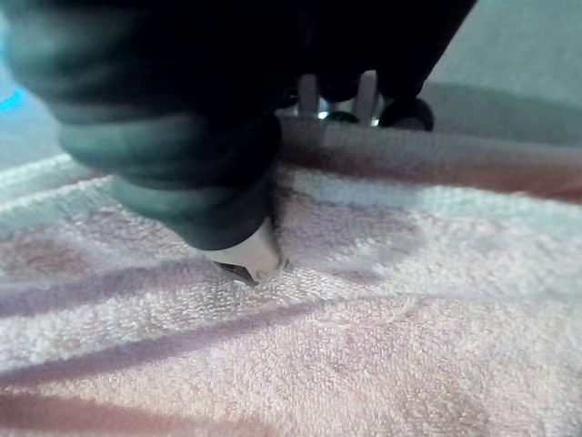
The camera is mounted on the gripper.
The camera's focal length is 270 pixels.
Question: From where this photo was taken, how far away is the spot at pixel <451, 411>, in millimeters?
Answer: 110

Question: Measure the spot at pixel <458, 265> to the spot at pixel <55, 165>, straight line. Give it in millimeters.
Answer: 147

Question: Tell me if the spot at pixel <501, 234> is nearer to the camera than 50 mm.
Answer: No.

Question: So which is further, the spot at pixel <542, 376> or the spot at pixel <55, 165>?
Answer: spot at pixel <542, 376>

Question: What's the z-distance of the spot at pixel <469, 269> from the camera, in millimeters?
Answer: 107

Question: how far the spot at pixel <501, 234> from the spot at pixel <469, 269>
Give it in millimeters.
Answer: 17

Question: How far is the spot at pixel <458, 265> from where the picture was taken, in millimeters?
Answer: 106

